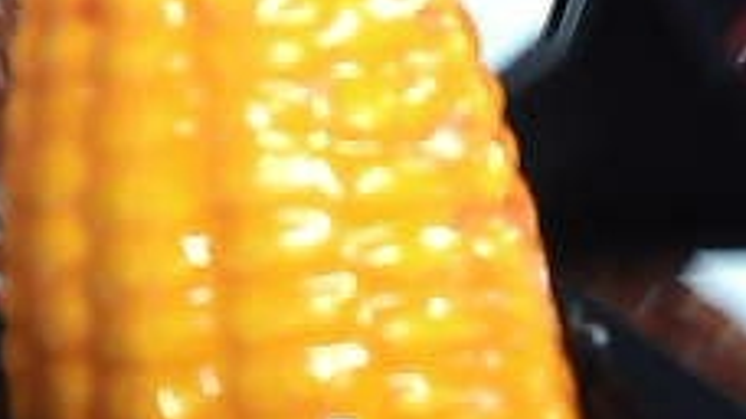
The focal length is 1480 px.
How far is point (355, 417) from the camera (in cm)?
9.2
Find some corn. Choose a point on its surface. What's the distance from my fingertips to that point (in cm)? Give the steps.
Where the fingertips would meet: at (302, 339), depth: about 13.3 cm
Corn: at (296, 410), depth: about 9.1 cm
Forward = object depth - fingertip depth = 9.1 - 13.3 = -4.2 cm
Right of the fingertips: about 0.0 cm
Down from the fingertips: about -0.4 cm
Total distance = sqrt(forward^2 + right^2 + down^2) = sqrt((-4.2)^2 + 0.0^2 + (-0.4)^2) = 4.2 cm
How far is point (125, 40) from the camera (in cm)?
9.8
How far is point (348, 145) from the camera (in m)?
0.097
